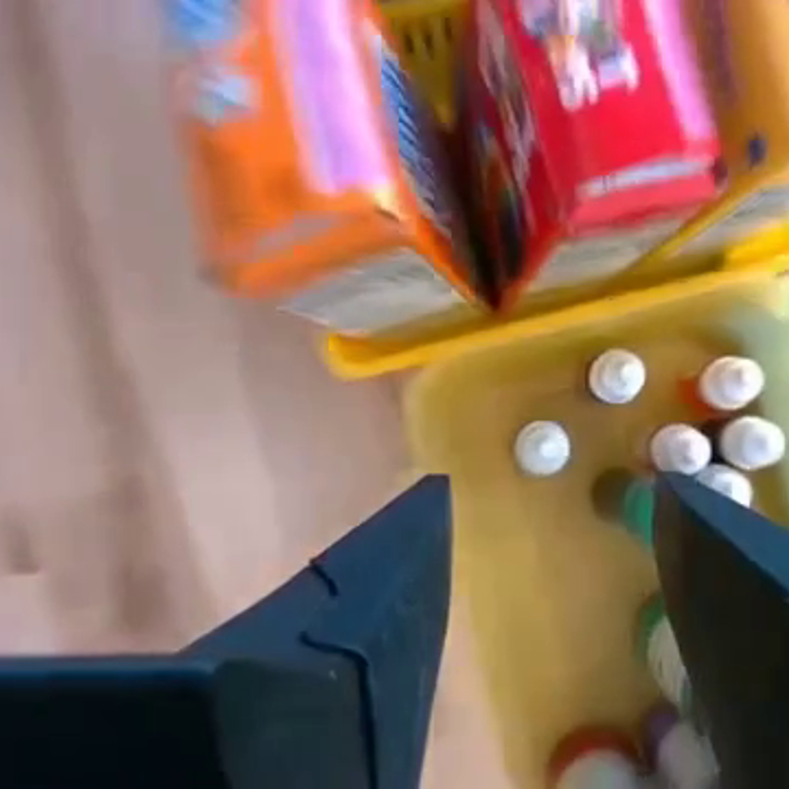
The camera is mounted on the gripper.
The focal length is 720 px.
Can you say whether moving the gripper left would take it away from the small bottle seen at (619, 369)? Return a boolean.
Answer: True
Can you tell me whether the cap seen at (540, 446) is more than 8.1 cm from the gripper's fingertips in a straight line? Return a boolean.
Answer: True
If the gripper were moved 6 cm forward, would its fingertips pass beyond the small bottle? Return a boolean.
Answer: False
